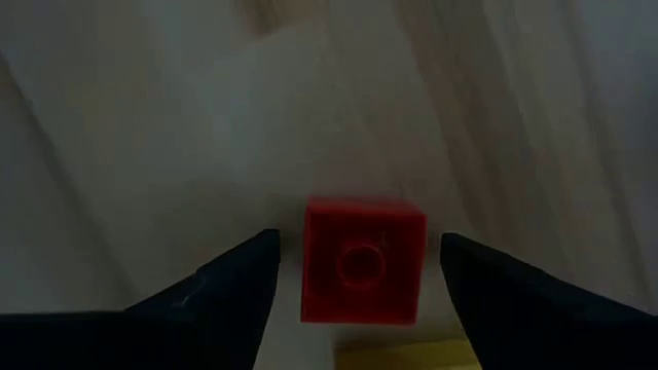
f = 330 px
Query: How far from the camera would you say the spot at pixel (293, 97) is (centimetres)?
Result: around 10.6 cm
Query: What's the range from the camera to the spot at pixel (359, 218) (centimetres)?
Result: around 9.3 cm
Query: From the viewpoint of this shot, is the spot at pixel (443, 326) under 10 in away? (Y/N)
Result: Y
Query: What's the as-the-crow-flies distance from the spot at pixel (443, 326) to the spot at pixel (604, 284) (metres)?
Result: around 0.060 m
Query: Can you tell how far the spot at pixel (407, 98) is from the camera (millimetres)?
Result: around 108 mm
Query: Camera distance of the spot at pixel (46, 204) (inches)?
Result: around 4.2 in
